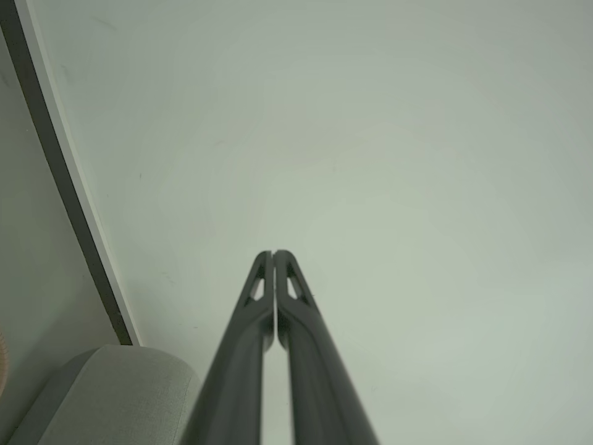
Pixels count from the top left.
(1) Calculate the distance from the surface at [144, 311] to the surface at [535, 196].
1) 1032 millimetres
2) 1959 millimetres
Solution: 1)
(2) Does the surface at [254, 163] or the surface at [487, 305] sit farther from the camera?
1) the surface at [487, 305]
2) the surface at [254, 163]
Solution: 1)
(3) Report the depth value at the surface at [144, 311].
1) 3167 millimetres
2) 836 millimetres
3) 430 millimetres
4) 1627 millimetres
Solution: 2)
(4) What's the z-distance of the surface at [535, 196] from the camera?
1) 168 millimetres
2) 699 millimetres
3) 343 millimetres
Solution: 2)
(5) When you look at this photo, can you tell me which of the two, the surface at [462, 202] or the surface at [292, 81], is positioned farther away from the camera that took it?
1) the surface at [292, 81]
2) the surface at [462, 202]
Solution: 2)
